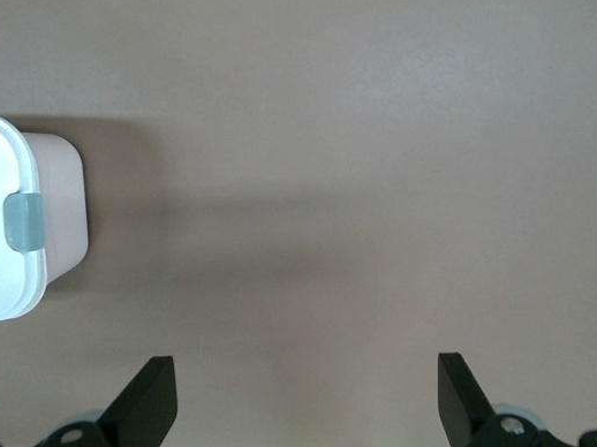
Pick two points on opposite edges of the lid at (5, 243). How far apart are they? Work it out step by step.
Actual size ≈ 22.8 cm
Opposite edges: (5, 121), (5, 318)
Size in the image = 318 − 121 = 197 px
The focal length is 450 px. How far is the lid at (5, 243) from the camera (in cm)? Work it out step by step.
Distance from the camera = focal length × actual size ÷ size in the image = 450 × 22.8 ÷ 197 = 52.1 cm
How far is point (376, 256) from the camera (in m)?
0.637
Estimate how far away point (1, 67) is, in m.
0.620
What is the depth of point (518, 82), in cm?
58.9
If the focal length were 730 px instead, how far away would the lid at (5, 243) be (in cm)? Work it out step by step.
Distance from the camera = focal length × actual size ÷ size in the image = 730 × 22.8 ÷ 197 = 84.5 cm
